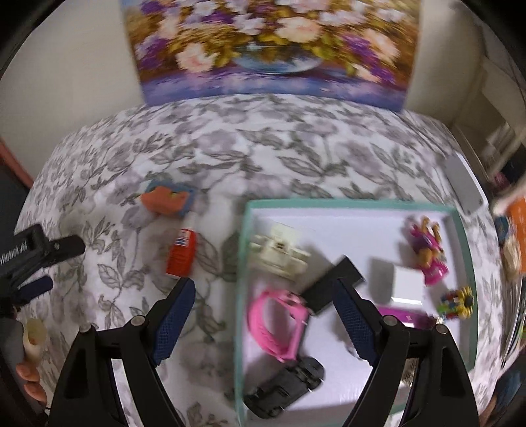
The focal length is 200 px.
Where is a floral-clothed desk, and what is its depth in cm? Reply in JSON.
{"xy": [296, 154], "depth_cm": 26.4}
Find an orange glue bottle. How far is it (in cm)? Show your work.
Pixel: (181, 252)
Endpoints: (174, 241), (196, 247)
Apparent size = √((196 − 174)² + (247 − 241)²) = 23 px
True size ≈ 2.4 cm
Distance from the camera = focal length × true size ÷ apparent size = 200 × 2.4 ÷ 23 = 20.9 cm
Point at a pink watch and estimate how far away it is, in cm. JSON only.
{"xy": [279, 323], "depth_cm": 17.5}
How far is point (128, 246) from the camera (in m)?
0.219
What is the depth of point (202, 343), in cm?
17.1
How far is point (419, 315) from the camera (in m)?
0.154
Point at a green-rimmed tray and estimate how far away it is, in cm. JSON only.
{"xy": [241, 262], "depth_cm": 17.7}
